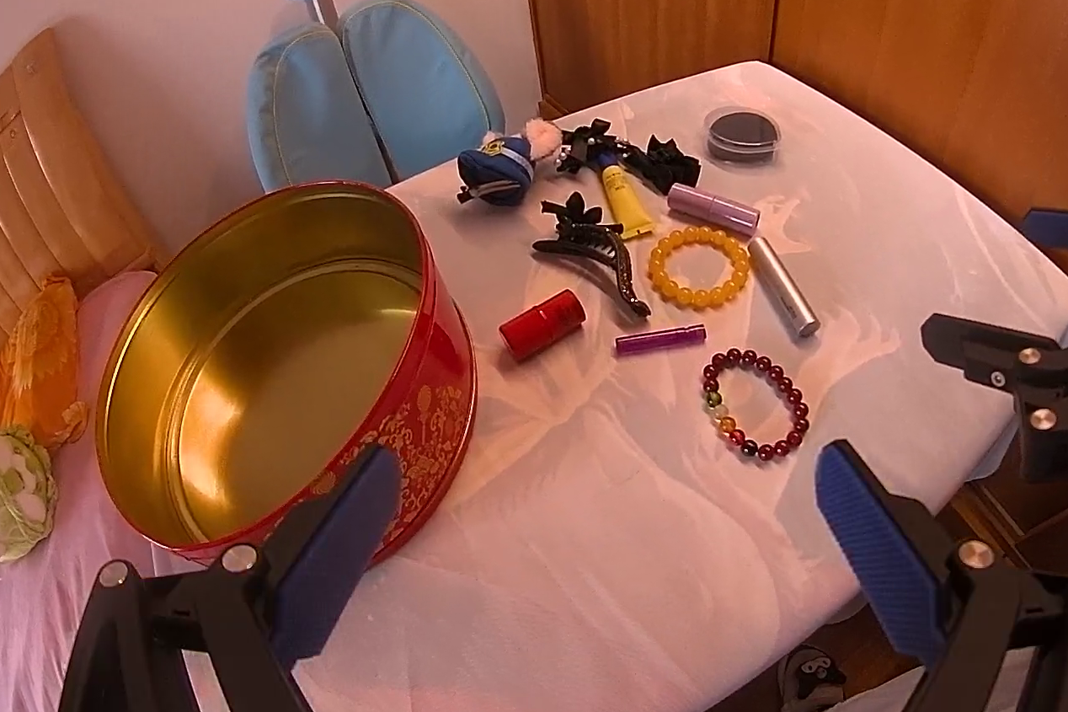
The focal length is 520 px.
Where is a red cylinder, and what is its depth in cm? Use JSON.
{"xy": [547, 321], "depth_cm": 33.0}
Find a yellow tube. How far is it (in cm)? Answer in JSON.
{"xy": [627, 211], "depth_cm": 41.0}
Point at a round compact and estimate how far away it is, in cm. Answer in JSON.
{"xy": [739, 135], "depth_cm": 45.8}
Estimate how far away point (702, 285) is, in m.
0.370
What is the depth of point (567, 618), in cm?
23.2
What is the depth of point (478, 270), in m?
0.393
